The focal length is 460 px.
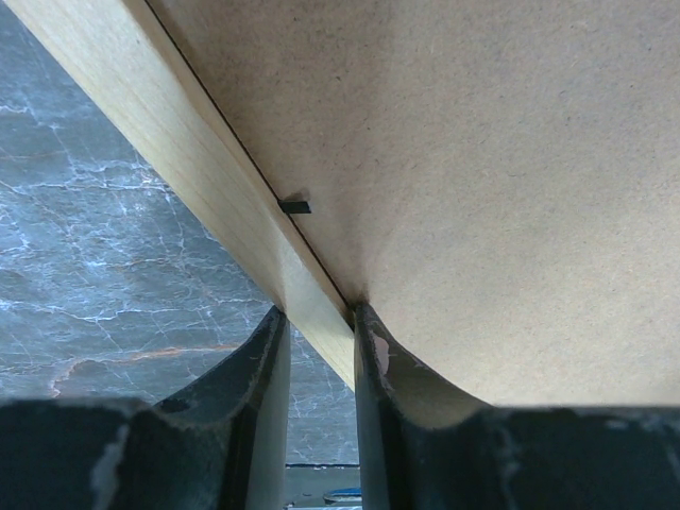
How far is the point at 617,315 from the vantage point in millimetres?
174

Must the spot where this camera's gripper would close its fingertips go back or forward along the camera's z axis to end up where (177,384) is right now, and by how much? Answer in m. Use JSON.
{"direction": "forward", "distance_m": 0.050}

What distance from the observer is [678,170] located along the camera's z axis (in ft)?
0.393

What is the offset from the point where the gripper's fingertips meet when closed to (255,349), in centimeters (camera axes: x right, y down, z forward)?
(-1.3, 0.2, -4.8)

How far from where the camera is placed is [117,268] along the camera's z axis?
134mm

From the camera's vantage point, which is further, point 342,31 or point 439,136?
point 439,136

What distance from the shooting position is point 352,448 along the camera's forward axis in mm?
299

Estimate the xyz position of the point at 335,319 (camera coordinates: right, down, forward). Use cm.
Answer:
(-0.2, 2.1, 15.0)

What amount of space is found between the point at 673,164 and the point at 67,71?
140 millimetres

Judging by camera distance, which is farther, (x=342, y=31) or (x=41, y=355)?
(x=41, y=355)

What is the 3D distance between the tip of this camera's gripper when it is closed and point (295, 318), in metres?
0.009

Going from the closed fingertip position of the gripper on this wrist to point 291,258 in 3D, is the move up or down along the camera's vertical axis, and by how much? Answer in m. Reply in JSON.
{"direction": "up", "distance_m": 0.018}

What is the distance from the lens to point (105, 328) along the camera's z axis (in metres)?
0.159

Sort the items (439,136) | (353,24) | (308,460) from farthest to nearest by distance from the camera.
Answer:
(308,460) → (439,136) → (353,24)

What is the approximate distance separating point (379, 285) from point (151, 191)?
0.073 meters

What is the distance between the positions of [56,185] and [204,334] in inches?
3.07

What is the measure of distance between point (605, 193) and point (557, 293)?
0.047 meters

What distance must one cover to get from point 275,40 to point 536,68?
52 millimetres

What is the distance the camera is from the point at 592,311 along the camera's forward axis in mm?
171

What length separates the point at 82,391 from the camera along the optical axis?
19.7 centimetres

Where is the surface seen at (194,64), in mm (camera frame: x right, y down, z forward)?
(-27, -36, 86)

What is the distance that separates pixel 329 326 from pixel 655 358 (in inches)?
6.17

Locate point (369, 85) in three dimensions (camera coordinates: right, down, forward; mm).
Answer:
(6, -34, 93)

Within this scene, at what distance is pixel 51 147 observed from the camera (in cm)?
9.9

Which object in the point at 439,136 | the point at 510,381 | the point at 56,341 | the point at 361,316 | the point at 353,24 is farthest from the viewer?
the point at 510,381

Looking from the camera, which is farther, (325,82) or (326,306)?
(326,306)

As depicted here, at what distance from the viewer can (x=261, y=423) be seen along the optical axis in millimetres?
82
